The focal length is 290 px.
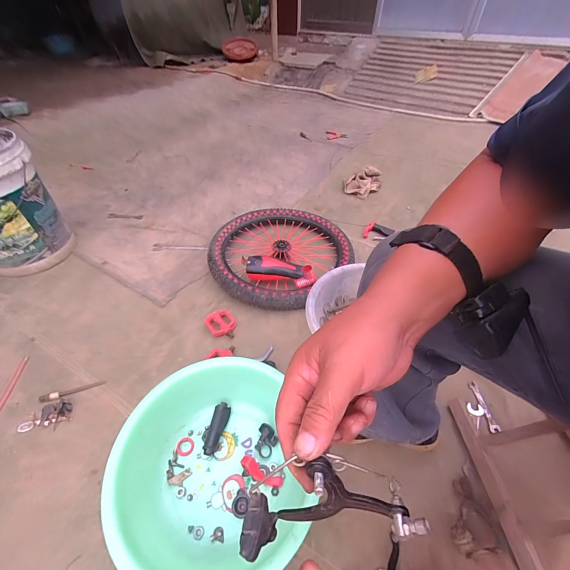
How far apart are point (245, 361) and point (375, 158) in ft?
4.38

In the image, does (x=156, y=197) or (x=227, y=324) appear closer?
(x=227, y=324)

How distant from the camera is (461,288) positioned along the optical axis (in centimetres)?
23.5

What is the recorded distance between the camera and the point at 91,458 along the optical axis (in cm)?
58.0

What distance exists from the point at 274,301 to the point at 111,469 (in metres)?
0.49

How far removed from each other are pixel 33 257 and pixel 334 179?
1218 mm

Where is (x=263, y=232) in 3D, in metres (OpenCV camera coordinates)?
(-0.081, -0.199, 1.084)

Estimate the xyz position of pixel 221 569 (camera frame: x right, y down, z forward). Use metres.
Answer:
(-0.098, 0.436, 0.438)

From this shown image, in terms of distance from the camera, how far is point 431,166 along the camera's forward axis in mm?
1435

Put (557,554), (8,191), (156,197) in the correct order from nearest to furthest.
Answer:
(557,554) < (8,191) < (156,197)

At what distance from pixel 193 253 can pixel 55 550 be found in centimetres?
76.7

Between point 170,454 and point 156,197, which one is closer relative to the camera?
point 170,454

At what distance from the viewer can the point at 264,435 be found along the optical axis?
596mm

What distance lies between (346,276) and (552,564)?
66.1 centimetres

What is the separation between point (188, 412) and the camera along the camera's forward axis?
62.2 cm

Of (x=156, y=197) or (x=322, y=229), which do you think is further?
(x=156, y=197)

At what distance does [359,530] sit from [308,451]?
0.51m

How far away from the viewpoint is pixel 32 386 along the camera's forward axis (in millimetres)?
681

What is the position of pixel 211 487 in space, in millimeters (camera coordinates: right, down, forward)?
(-142, 393, 554)

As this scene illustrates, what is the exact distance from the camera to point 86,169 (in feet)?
4.77

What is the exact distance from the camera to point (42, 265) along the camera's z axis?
955 mm

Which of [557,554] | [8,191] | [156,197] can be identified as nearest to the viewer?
[557,554]

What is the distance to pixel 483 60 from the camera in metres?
1.76
